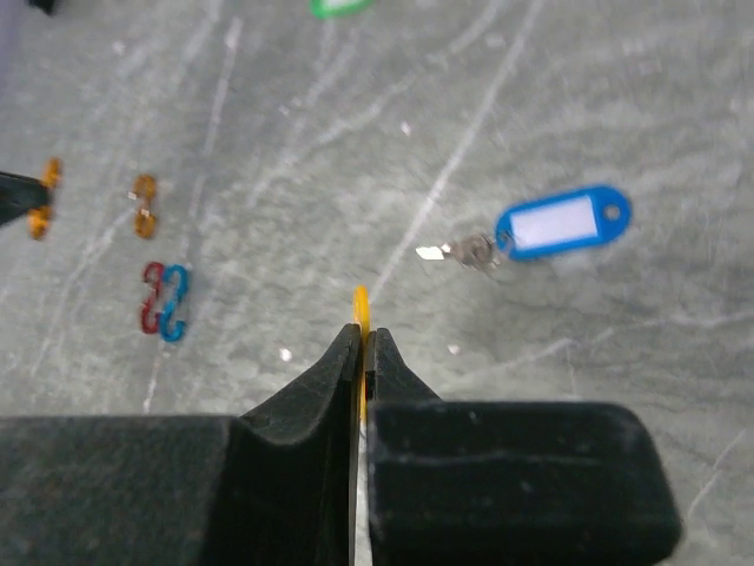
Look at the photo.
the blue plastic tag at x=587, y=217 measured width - 0.9 in
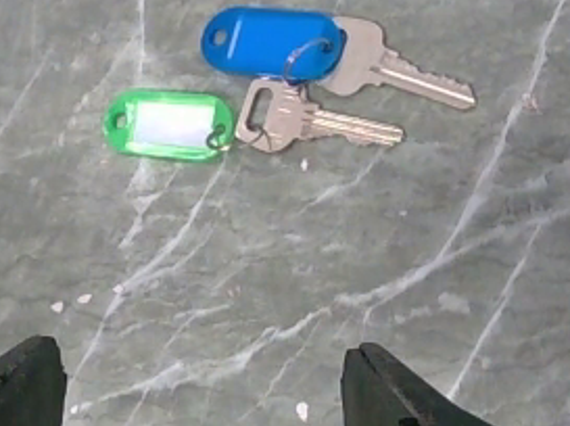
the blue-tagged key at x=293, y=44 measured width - 0.9 in
